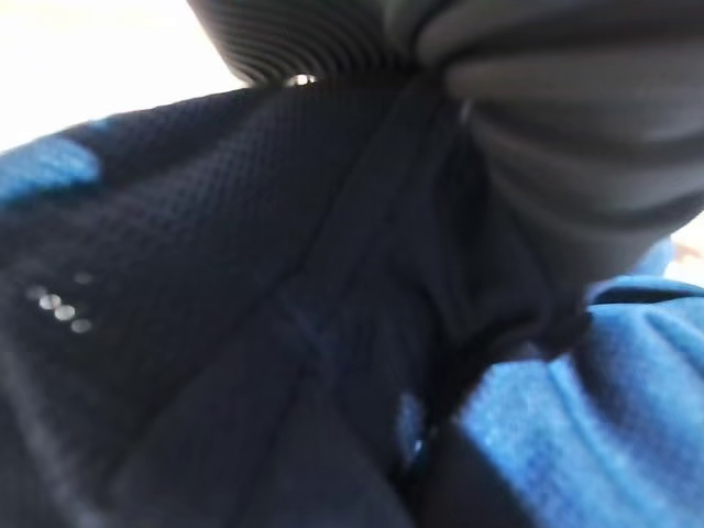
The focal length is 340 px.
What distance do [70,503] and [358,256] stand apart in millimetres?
50

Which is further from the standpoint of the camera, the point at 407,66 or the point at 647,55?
the point at 407,66

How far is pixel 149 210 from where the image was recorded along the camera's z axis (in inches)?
2.13

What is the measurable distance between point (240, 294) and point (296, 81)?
45 millimetres

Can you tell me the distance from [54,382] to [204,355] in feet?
0.06

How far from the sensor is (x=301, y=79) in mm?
69

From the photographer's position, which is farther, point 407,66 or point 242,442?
point 407,66

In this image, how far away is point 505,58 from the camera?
0.05 metres

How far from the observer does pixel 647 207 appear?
0.203ft

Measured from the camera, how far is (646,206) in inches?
2.43

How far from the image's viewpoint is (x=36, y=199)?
5.1 cm

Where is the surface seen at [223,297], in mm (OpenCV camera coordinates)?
(-21, 2, 53)

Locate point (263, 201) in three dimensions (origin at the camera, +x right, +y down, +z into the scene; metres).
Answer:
(-0.017, -0.014, 0.060)

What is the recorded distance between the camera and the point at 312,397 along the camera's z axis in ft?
0.17

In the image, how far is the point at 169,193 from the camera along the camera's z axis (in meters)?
0.06

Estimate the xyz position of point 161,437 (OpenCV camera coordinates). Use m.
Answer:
(-0.025, 0.019, 0.044)

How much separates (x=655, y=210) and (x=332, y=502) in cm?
7.3

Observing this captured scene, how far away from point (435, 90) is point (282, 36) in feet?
0.10

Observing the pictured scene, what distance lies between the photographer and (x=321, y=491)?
47 mm

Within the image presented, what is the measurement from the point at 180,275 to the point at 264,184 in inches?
0.85
